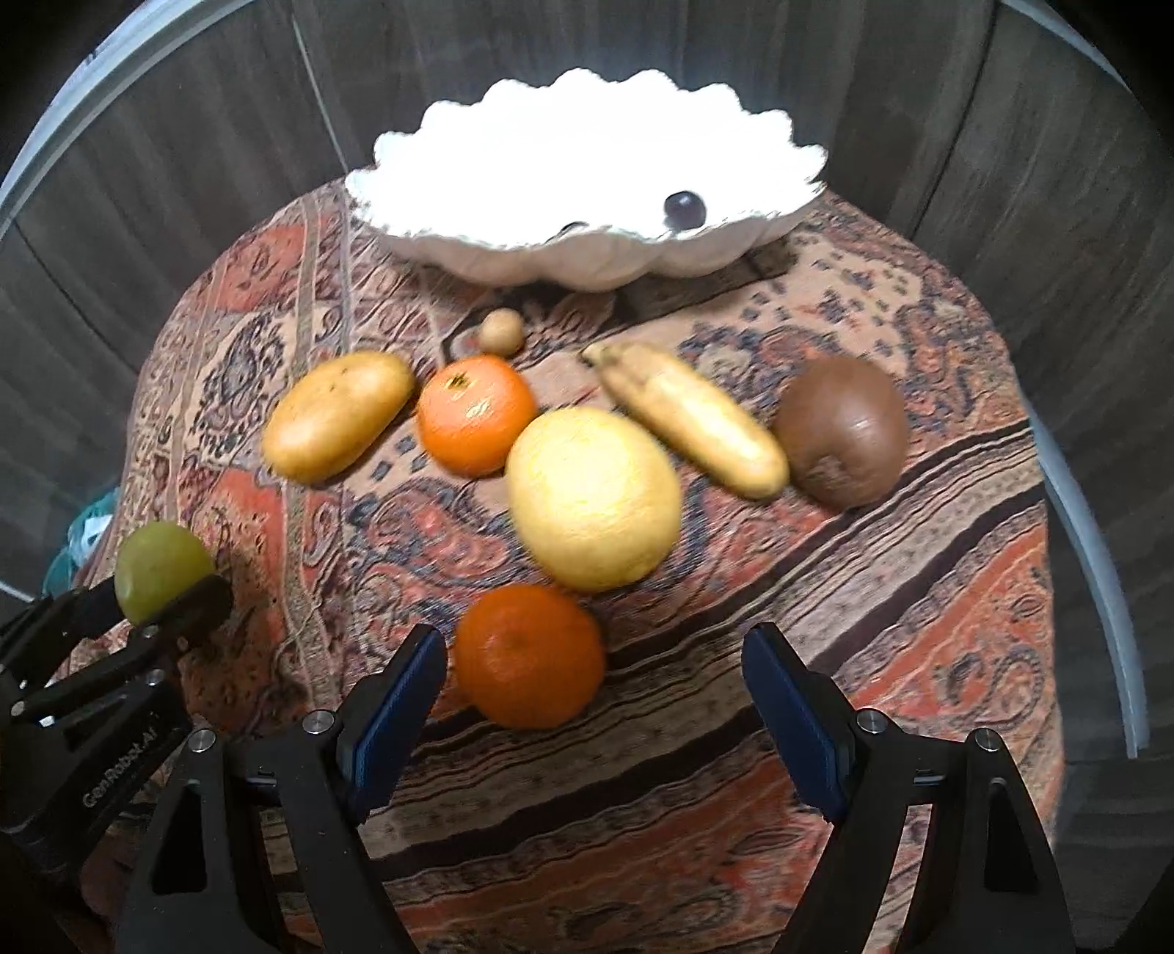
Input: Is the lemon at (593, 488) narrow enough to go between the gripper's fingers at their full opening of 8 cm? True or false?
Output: True.
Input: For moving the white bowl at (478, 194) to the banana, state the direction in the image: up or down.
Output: Down.
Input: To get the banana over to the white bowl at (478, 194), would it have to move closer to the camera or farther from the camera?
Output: Farther.
